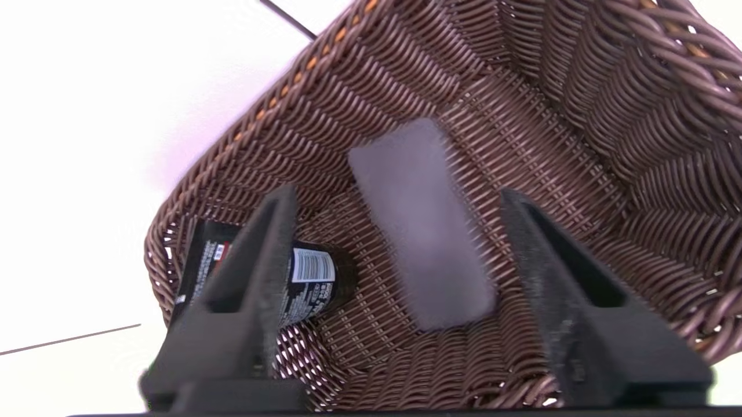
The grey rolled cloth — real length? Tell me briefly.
Maybe 0.137 m.

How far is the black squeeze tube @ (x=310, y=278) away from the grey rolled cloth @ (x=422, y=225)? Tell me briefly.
Looks like 0.084 m.

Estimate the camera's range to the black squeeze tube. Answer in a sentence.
It's about 0.230 m away.

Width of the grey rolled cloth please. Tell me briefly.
Maybe 0.064 m.

